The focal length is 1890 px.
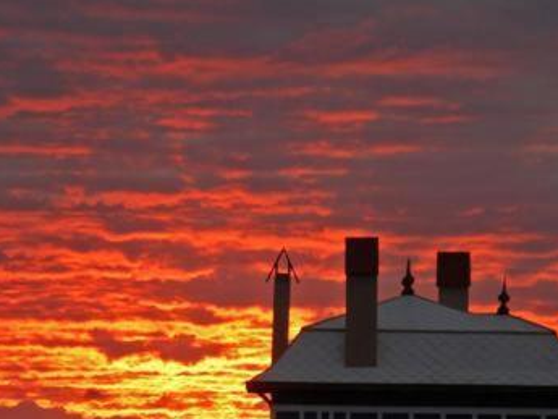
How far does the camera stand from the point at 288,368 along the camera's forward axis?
60909 millimetres

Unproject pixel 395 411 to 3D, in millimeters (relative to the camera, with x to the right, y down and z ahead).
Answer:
(3732, 6477, 60341)

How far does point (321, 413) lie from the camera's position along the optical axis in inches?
2376

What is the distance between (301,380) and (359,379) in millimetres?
1866

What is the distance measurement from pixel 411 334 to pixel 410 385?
3.43 meters

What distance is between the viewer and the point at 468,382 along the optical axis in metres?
60.3

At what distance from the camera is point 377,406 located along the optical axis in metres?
60.4

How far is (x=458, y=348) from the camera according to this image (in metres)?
62.5

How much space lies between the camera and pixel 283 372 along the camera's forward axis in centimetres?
6062

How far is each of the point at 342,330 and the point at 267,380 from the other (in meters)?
4.00

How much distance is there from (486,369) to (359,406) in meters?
4.45

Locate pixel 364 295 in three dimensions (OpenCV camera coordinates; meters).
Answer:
(2.82, 2.82, 62.01)

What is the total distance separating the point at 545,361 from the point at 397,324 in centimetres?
525

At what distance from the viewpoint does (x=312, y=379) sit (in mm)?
60244

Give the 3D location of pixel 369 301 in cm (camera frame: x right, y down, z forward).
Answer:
(298, 303, 6206)

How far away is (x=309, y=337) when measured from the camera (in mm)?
62530

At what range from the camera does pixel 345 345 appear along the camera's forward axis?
6187cm

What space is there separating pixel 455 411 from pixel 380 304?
597 centimetres
